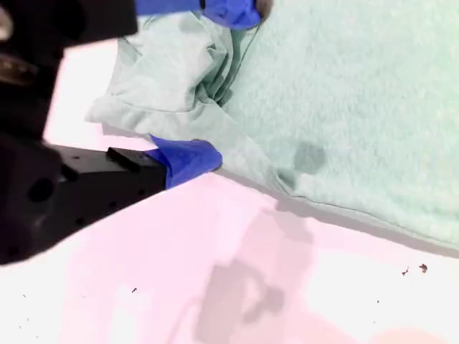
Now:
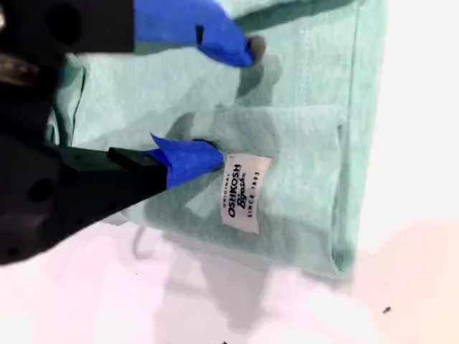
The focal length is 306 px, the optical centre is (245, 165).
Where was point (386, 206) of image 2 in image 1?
out of view
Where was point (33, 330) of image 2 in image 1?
[98, 288]
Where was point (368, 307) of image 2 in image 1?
out of view
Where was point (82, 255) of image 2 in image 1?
[203, 203]
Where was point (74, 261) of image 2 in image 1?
[189, 210]
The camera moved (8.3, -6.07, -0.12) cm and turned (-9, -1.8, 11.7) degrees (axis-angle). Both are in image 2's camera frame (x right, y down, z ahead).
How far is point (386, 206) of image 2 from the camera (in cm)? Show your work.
Match in image 1: out of view, so can't triangulate
Depth by eye ≈ 10.2 cm
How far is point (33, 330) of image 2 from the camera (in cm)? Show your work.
Match in image 1: (98, 288)
Lens distortion: too large to triangulate
Depth by eye ≈ 24.3 cm
